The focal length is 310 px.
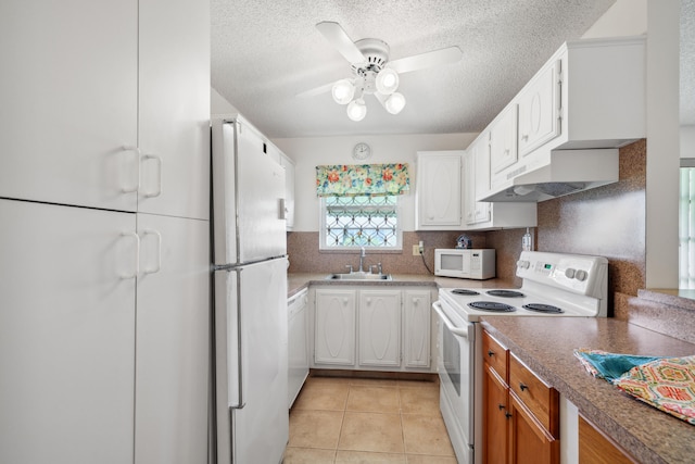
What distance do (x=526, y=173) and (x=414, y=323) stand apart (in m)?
1.69

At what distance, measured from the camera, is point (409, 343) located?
9.26ft

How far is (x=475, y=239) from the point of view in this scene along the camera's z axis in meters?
3.37

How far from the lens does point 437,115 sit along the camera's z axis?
113 inches

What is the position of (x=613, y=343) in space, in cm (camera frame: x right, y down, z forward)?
(95, 40, 109)

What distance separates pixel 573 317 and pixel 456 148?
2.34 meters

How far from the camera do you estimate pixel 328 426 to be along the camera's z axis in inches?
85.0

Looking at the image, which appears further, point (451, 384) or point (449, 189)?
point (449, 189)

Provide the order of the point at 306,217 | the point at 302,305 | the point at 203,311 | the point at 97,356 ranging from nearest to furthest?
the point at 97,356, the point at 203,311, the point at 302,305, the point at 306,217

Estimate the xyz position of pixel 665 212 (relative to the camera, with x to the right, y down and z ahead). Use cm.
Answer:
(134, -8, 129)

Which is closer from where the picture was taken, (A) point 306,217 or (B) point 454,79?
(B) point 454,79

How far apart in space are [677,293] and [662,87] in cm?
85

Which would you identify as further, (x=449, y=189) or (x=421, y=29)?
(x=449, y=189)

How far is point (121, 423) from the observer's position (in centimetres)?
74

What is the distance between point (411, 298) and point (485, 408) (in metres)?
1.33

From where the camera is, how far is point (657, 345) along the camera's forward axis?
108 centimetres

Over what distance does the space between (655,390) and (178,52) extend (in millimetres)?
1620

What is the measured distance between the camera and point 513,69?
2096 mm

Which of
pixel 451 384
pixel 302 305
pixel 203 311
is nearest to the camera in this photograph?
pixel 203 311

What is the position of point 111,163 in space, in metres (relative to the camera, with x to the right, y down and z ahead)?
(-0.55, -0.16, 0.72)

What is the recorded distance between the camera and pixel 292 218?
11.3ft

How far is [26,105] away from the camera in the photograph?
1.78 feet

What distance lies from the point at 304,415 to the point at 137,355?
6.05ft
